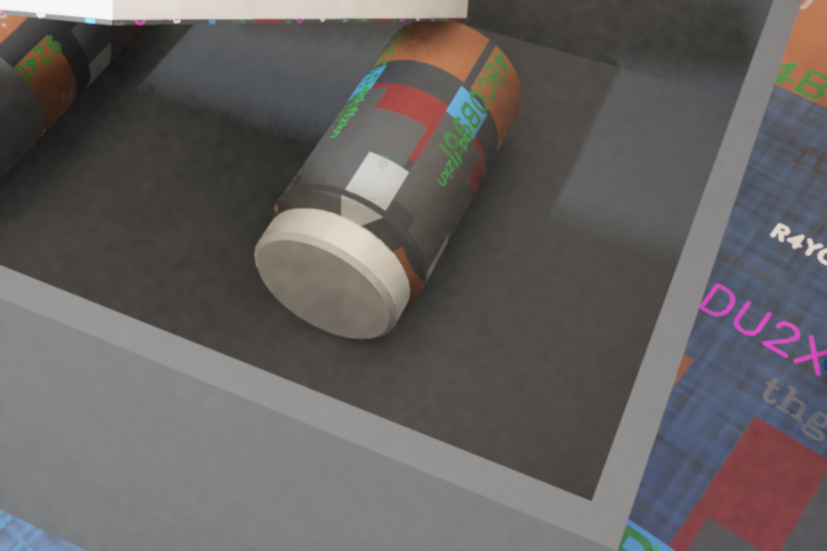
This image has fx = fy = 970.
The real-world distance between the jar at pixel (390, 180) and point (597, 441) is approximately 11.6 cm.
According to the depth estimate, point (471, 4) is 46.1 cm from the camera.
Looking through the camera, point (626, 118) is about 43.3 cm away.
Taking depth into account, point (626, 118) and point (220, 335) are 20.4 cm apart.
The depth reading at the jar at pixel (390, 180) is 33.4 cm.
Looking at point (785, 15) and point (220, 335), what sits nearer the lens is point (785, 15).
